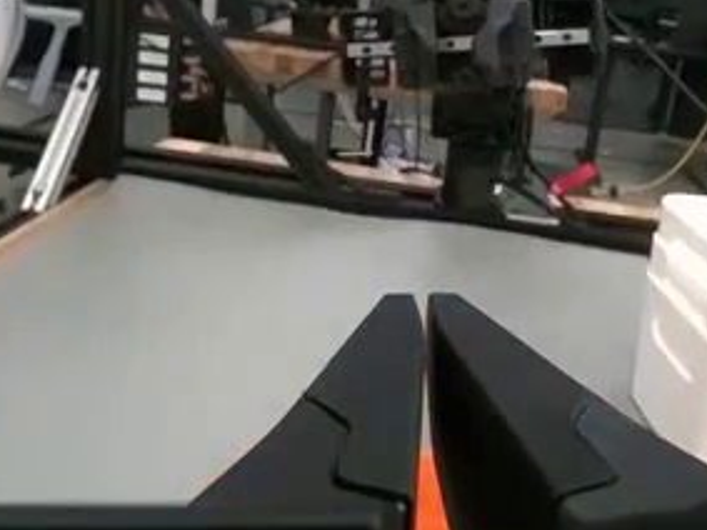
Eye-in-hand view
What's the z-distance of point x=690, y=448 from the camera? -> Point x=690, y=448 sits about 43.1 cm away.
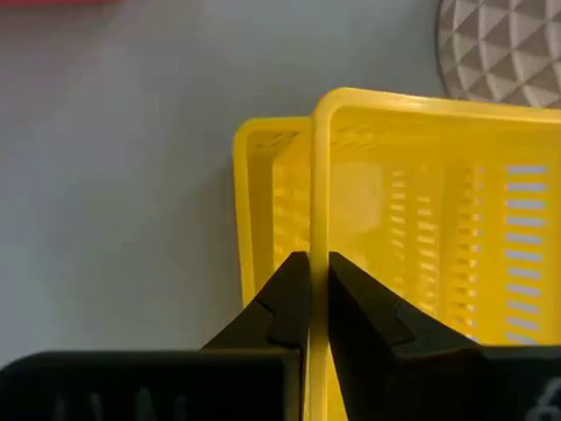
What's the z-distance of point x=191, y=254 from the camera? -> Point x=191, y=254 sits about 19.8 cm away.
